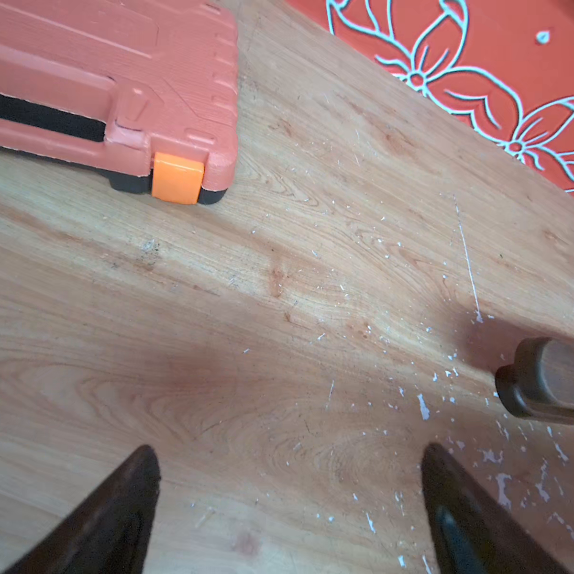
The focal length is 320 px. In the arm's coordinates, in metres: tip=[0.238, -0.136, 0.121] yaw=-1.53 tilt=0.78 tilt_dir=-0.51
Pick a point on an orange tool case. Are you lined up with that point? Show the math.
Orange tool case: pixel (102, 84)
Spot straight below the gripper: (202, 399)
Offset right in the picture ~ -0.067 m
Offset up in the picture ~ 0.173 m
Picture right, in the arm's axes = (cos(yaw), sin(yaw)) = (cos(-1.53), sin(-1.53)) = (0.041, -0.999)
Picture up, in the arm's axes = (-sin(yaw), cos(yaw)) = (0.999, 0.041)
Move = offset right * picture right + offset up * picture up = -0.067 * (0.041, -0.999) + 0.173 * (0.999, 0.041) = (0.170, 0.074) m
Target = tip + move = (0.238, -0.136) + (0.170, 0.074) = (0.408, -0.062) m
Distance to move = sqrt(0.170**2 + 0.074**2) = 0.185 m
Lined up (within 0.02 m)? 0.185 >= 0.02, so no
